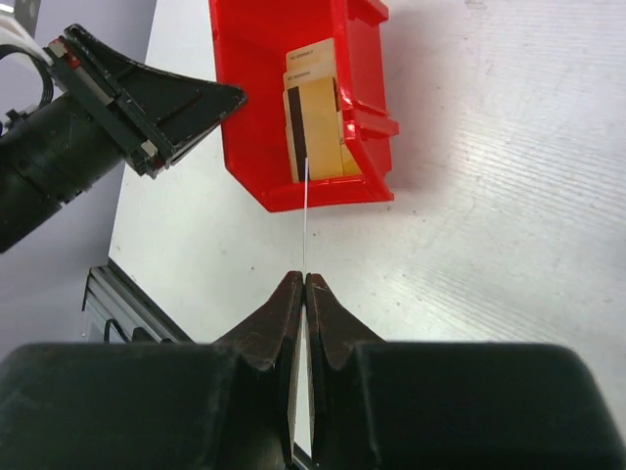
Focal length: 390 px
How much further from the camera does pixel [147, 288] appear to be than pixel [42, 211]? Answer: 33.9 cm
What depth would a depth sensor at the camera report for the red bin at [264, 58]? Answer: 33.0 cm
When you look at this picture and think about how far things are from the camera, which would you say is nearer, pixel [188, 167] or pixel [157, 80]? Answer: pixel [157, 80]
